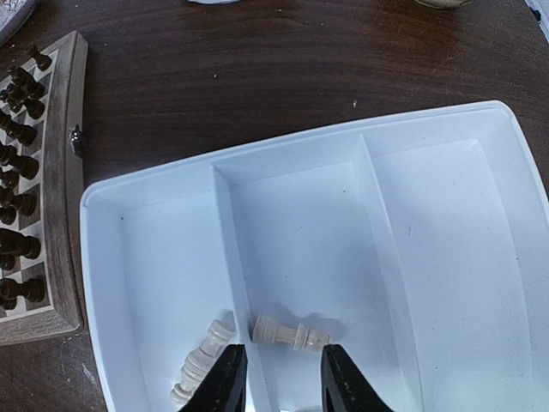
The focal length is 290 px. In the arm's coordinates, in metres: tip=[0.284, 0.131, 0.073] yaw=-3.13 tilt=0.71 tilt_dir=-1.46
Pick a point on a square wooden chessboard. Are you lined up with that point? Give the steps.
Square wooden chessboard: pixel (56, 186)
Spot straight below the gripper: (292, 335)
Offset right in the image ≈ -0.165 m
Offset up in the image ≈ 0.087 m
Image right, in the arm's axes = (cos(yaw), sin(yaw)) = (cos(-3.13), sin(-3.13)) = (-1.000, -0.012)
Image up, in the arm's axes = (-sin(yaw), cos(yaw)) = (0.012, -1.000)
Move = offset right * image right + offset up * image up = -0.165 * (-1.000, -0.012) + 0.087 * (0.012, -1.000) = (0.166, -0.085) m
New position = tip + move = (0.284, 0.131) + (0.166, -0.085) = (0.450, 0.046) m
Distance to move = sqrt(0.166^2 + (-0.085)^2) = 0.186 m
Lined up (within 0.02 m)? 0.186 >= 0.02, so no
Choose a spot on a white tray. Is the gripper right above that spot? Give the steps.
White tray: pixel (391, 233)
Spot straight below the gripper: (292, 335)
Offset right in the image ≈ 0.053 m
Offset up in the image ≈ 0.050 m
Image right, in the arm's axes = (cos(yaw), sin(yaw)) = (cos(-3.13), sin(-3.13)) = (-1.000, -0.012)
Image up, in the arm's axes = (-sin(yaw), cos(yaw)) = (0.012, -1.000)
Move = offset right * image right + offset up * image up = 0.053 * (-1.000, -0.012) + 0.050 * (0.012, -1.000) = (-0.052, -0.051) m
New position = tip + move = (0.284, 0.131) + (-0.052, -0.051) = (0.232, 0.080) m
Distance to move = sqrt((-0.052)^2 + (-0.051)^2) = 0.073 m
Lined up (within 0.02 m)? 0.073 >= 0.02, so no
